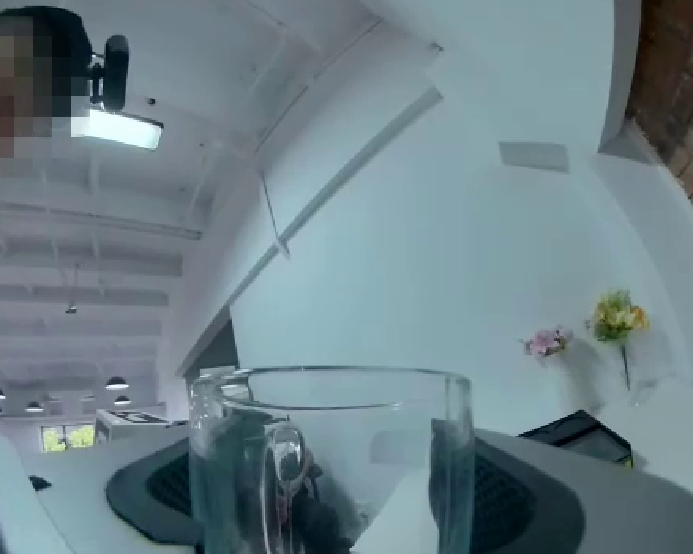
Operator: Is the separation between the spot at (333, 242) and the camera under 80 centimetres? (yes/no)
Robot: no
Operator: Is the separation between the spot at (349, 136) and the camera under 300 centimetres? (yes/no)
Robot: yes
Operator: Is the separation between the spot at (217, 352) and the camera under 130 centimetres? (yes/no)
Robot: no
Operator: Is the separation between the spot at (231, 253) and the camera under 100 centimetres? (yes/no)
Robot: no
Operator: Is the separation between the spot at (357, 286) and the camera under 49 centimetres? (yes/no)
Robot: no
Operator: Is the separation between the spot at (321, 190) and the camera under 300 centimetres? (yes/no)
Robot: yes
